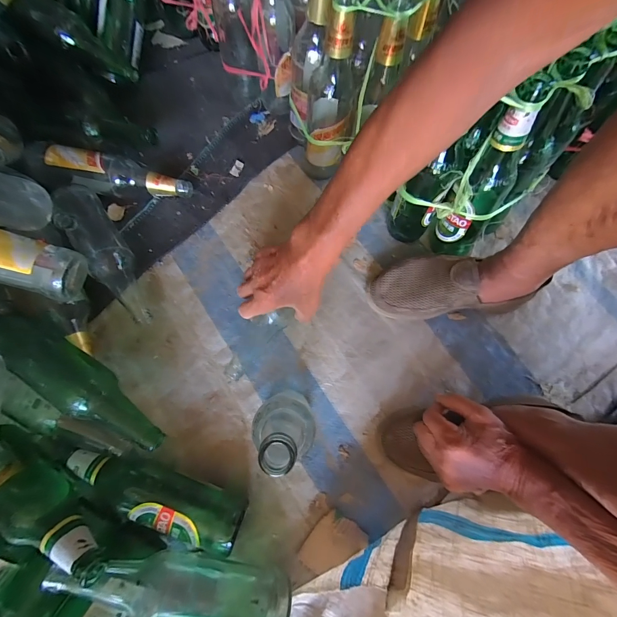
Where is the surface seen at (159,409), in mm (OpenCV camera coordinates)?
(-231, 157, 469)

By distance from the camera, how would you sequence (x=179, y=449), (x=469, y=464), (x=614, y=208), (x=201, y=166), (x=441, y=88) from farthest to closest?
(x=201, y=166), (x=179, y=449), (x=469, y=464), (x=614, y=208), (x=441, y=88)

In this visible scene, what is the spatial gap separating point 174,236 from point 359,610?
64.0 cm

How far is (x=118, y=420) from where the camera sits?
37.3 cm

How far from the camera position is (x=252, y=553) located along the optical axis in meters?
0.420

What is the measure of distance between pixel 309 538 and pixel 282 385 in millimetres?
213

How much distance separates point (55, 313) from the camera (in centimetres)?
45.3

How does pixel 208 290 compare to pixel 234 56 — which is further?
pixel 234 56

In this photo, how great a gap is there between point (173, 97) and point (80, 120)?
0.216 metres

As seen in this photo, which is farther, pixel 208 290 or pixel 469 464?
pixel 208 290

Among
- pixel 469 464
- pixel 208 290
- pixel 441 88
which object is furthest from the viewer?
pixel 208 290

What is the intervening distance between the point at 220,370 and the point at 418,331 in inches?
12.97

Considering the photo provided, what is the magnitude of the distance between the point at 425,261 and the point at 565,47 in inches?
11.80

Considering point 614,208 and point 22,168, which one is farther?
point 22,168

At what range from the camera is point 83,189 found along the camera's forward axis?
522mm

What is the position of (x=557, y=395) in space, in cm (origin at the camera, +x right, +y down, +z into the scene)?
(40.6, 14.1, 49.3)

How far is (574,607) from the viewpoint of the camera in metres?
0.289

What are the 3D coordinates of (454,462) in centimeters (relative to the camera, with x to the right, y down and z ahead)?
(17.5, 18.5, 36.5)

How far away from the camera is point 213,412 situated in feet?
1.536

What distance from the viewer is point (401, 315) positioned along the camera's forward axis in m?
0.495

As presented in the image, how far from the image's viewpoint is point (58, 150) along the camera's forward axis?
1.710ft

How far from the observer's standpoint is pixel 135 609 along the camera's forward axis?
0.326 m

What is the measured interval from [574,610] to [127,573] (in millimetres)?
464
